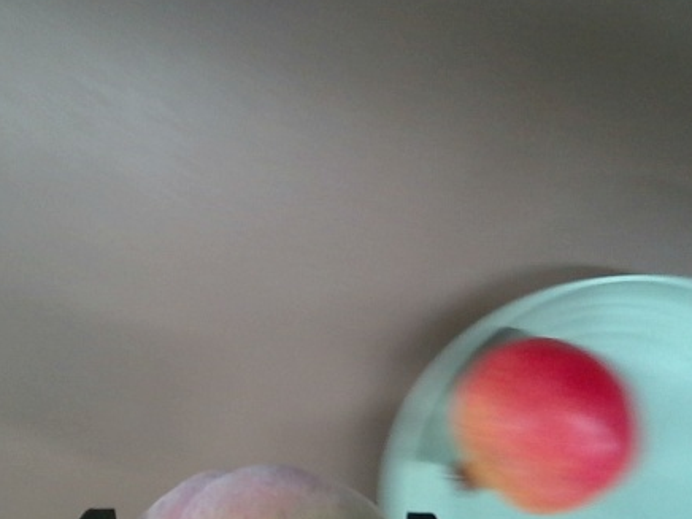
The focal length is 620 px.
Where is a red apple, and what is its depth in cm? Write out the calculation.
Position in the image: (543, 424)
Opposite edges: (458, 384), (631, 467)
Size in the image = sqrt((631 - 458)^2 + (467 - 384)^2) = 192 px
Real size ≈ 8.0 cm
Depth = focal length * real size / size in the image = 620 * 8.0 / 192 = 25.8 cm
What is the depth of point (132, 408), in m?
0.347
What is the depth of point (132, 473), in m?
0.354
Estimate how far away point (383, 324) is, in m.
0.326
